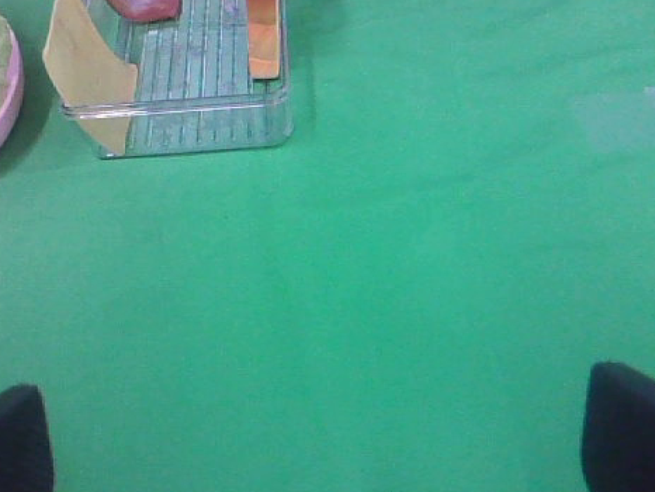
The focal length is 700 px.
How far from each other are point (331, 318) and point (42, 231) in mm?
178

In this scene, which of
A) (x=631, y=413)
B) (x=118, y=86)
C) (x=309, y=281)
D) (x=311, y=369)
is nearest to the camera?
(x=631, y=413)

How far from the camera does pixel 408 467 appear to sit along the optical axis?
325 millimetres

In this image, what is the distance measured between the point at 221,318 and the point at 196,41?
0.224m

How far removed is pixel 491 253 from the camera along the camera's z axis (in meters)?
0.385

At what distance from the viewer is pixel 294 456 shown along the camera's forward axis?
12.95 inches

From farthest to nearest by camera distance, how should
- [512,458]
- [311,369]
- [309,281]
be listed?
[309,281] → [311,369] → [512,458]

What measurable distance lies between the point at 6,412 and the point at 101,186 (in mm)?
336

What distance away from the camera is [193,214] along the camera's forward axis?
16.06 inches

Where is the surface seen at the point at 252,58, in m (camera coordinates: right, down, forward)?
(-0.049, -0.122, 0.453)

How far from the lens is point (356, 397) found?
34.3 cm

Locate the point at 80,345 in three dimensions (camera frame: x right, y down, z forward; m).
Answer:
(-0.129, 0.052, 0.364)

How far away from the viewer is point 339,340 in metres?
0.360

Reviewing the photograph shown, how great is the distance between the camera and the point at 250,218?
1.327ft

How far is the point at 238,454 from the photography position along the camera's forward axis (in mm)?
330

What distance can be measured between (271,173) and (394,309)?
11.6cm

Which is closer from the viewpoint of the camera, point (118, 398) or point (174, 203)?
point (118, 398)

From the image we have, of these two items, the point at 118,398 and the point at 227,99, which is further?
the point at 227,99

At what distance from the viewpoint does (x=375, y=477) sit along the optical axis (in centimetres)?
32.3

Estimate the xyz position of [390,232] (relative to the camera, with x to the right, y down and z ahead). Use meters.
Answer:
(0.035, -0.008, 0.395)

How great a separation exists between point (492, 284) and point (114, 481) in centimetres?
21.2

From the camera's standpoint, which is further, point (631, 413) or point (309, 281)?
point (309, 281)

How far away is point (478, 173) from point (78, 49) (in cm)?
24.9
